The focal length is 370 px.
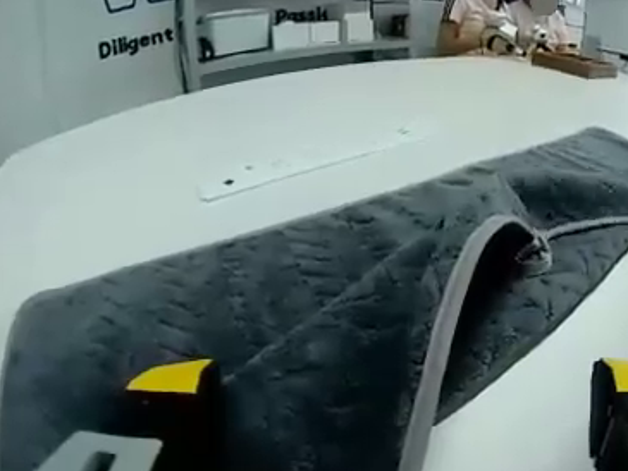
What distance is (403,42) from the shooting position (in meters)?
2.150

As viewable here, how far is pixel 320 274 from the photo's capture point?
21.6 cm

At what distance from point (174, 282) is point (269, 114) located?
0.403m

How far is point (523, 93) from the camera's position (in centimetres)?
62.9

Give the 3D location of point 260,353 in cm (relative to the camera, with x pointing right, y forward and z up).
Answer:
(-2.8, 16.9, -5.6)

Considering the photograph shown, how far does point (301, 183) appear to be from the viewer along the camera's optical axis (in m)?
0.343

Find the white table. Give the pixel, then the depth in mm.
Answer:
(104, 189), 385 mm

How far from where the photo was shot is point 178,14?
1.991 metres

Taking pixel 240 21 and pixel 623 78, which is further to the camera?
pixel 240 21

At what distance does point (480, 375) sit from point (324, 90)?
2.127 ft

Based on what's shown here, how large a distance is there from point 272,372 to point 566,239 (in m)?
0.206

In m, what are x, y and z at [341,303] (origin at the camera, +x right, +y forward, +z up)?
(0.013, 0.185, -0.035)

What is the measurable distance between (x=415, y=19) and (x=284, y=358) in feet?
8.121

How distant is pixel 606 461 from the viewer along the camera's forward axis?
52mm

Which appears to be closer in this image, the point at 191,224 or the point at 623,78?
the point at 191,224

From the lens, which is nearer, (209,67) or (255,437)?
(255,437)

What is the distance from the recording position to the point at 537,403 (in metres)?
0.131

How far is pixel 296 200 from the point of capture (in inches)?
12.36
